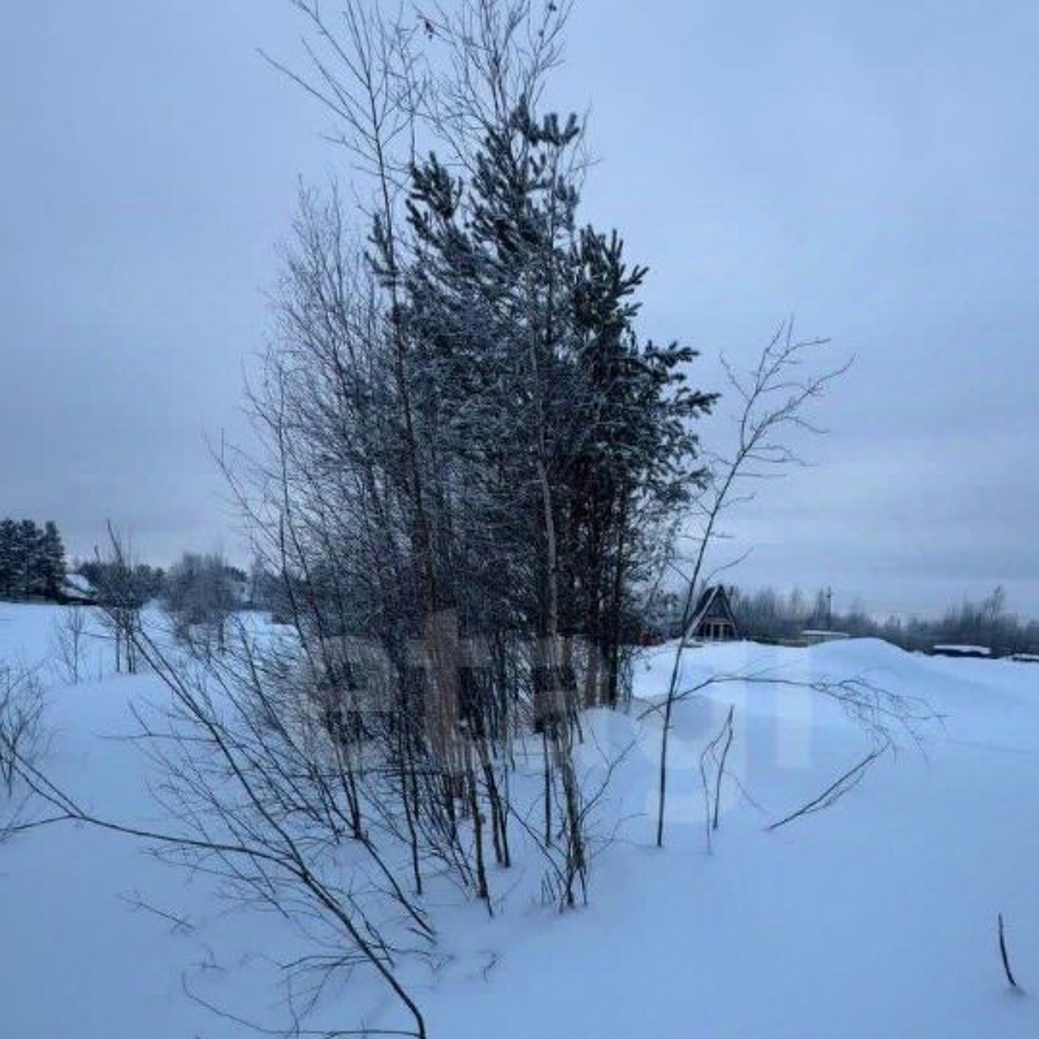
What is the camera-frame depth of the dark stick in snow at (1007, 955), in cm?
294.5
